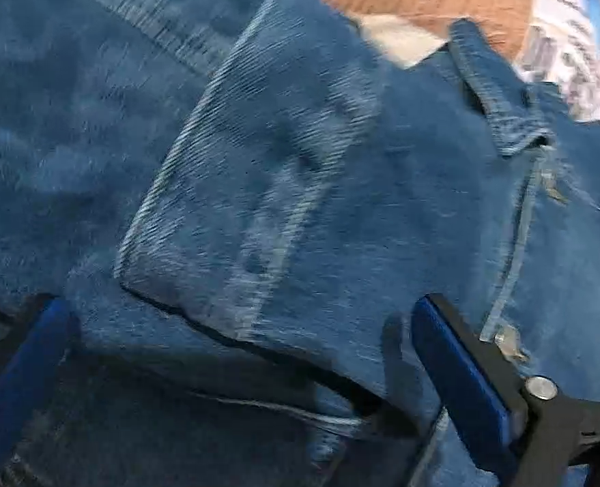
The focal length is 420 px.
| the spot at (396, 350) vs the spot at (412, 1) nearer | spot at (396, 350) |
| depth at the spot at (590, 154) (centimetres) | 23.6 |
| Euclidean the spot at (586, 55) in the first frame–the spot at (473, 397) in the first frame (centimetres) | 38.2 |
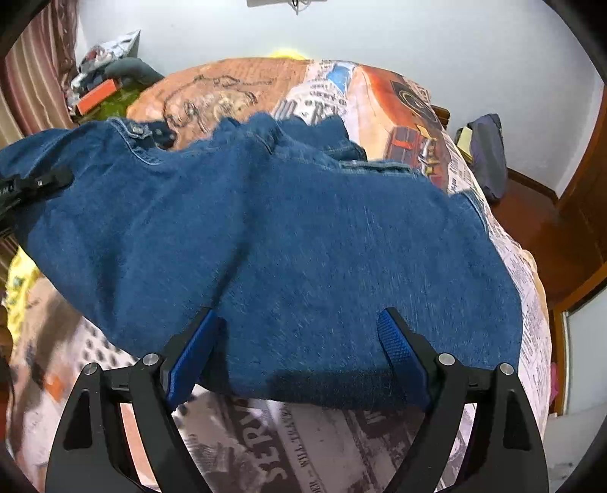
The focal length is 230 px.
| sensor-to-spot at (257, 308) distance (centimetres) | 11.8 |
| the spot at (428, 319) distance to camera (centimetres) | 11.2 |
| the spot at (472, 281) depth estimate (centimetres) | 12.1 |
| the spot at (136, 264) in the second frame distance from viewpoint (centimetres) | 13.1 |
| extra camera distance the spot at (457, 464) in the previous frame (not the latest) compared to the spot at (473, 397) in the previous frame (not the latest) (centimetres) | 5.7 |
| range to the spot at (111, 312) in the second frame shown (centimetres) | 11.2 |
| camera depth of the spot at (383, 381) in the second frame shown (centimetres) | 9.8 |
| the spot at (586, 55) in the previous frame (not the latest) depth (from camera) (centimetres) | 30.5 |
